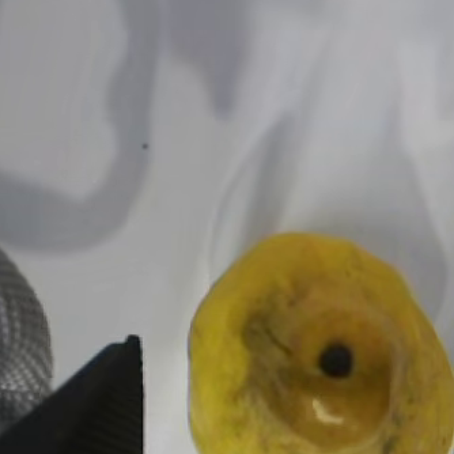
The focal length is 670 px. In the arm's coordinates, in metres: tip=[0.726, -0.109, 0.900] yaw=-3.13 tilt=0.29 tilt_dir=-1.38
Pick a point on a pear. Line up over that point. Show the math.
Pear: pixel (322, 378)
Spot straight below the gripper: (300, 365)
Offset right in the image ≈ 0.005 m
Offset up in the image ≈ -0.003 m
Image right, in the arm's axes = (cos(yaw), sin(yaw)) = (cos(-3.13), sin(-3.13)) = (-1.000, -0.012)
Image up, in the arm's axes = (-sin(yaw), cos(yaw)) = (0.012, -1.000)
Move = offset right · image right + offset up · image up = 0.005 · (-1.000, -0.012) + (-0.003) · (0.012, -1.000) = (-0.005, 0.003) m
Goal = tip + move = (0.726, -0.109) + (-0.005, 0.003) = (0.721, -0.106) m
Distance to move = √((-0.005)² + 0.003²) = 0.006 m
Lined up already (within 0.02 m)? 0.006 < 0.02, so yes
